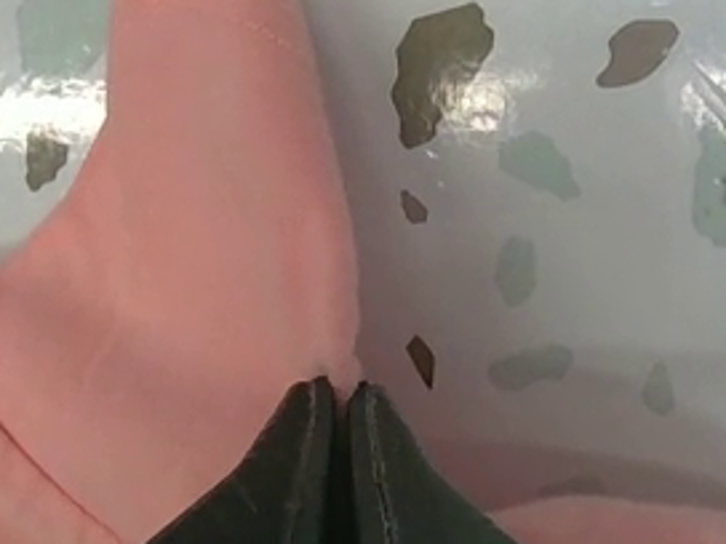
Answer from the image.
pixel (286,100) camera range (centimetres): 17.4
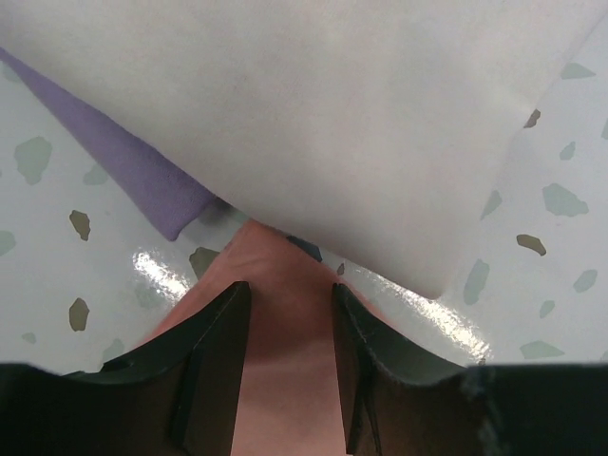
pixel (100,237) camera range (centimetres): 15.2
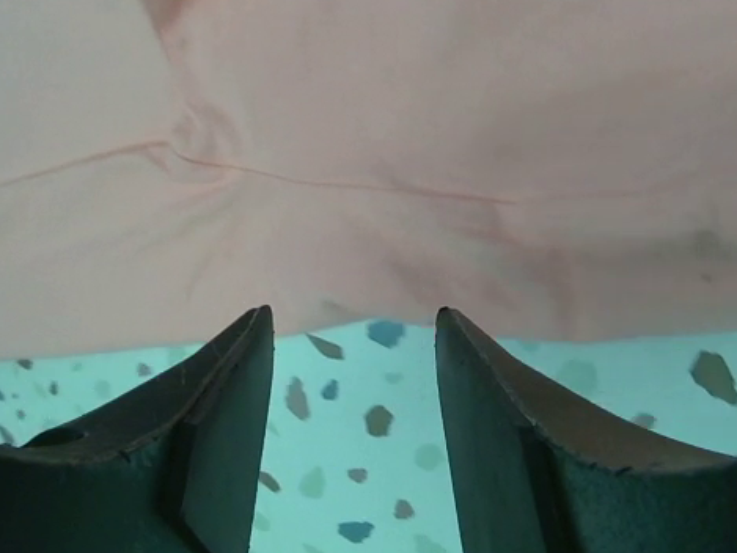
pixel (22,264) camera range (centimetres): 33.4
